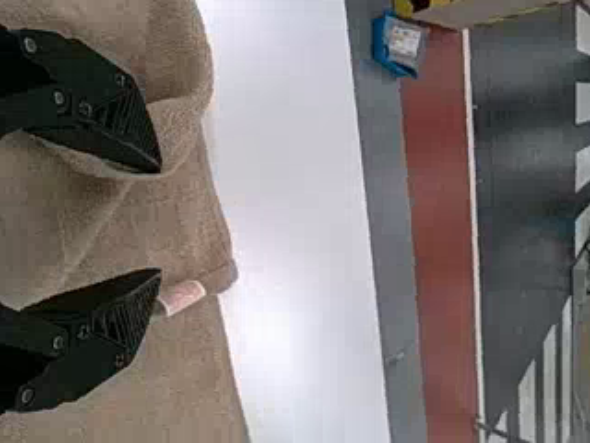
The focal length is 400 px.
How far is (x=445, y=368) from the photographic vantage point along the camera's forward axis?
2.658 metres

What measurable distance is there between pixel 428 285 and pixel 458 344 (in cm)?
67.3

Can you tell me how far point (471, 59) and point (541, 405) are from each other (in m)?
3.954

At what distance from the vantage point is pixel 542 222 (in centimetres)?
425.1

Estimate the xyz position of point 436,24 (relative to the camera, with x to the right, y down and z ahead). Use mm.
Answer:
(832, -1160, 2324)

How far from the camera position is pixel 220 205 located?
0.942 feet

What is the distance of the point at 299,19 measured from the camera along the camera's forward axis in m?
0.341

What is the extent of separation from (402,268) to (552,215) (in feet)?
10.994

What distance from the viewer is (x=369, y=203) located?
1.916 meters

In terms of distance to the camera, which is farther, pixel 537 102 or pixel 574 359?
pixel 574 359

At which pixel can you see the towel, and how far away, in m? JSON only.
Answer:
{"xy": [141, 222], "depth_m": 0.244}

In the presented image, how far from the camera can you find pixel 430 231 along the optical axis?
241.6cm

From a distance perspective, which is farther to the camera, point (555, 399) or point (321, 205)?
point (555, 399)

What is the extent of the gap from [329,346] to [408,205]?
6.275 ft

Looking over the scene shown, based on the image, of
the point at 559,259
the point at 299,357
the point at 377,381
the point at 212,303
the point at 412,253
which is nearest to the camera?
the point at 212,303

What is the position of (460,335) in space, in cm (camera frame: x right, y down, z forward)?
(116.7, 80.2, 280.0)

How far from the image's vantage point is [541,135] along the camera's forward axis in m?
4.081

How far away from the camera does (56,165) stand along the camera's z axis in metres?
0.208
